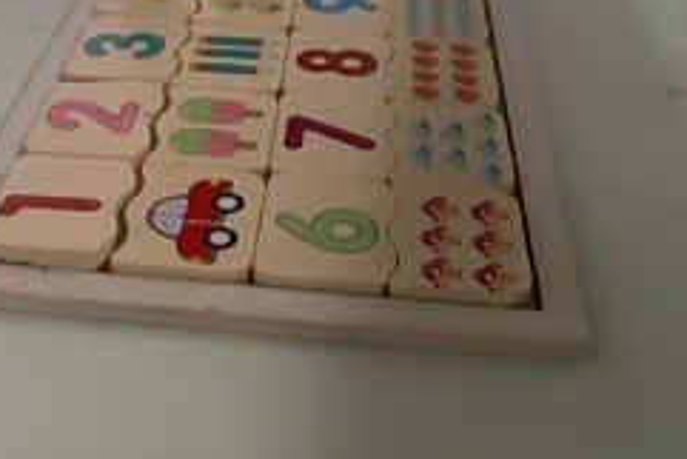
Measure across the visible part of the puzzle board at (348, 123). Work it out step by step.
Physical span ≈ 12.9 cm
Endpoints: (24, 94), (547, 141)
Span in the image = √((547 − 24)² + (141 − 94)²) = 525 px
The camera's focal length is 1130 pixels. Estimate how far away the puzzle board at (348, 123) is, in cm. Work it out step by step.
Depth = focal length × physical span / span in the image = 1130 × 12.9 / 525 = 27.8 cm
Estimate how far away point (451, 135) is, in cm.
27.0
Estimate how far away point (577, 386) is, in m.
0.204
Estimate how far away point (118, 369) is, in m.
0.203
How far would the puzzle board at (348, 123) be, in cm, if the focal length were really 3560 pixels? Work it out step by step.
Depth = focal length × physical span / span in the image = 3560 × 12.9 / 525 = 87.5 cm
